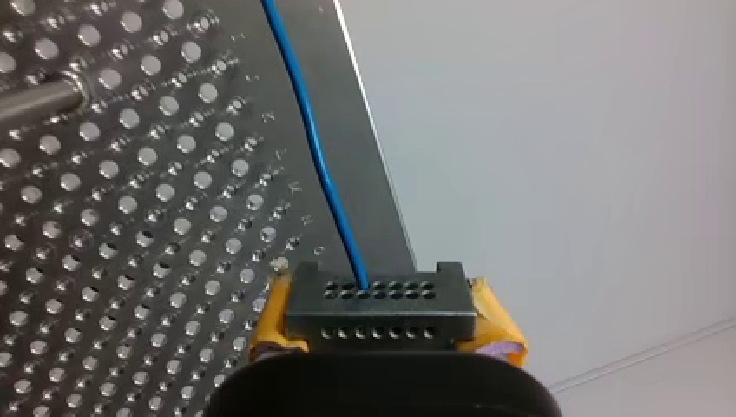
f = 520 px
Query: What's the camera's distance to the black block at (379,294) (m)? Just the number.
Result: 0.115
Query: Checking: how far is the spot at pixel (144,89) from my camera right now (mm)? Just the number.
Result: 251
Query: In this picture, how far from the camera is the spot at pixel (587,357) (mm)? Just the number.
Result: 961
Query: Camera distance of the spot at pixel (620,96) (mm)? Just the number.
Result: 692
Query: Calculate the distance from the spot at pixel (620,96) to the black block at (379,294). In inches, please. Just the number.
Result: 27.1
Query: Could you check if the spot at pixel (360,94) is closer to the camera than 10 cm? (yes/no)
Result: no
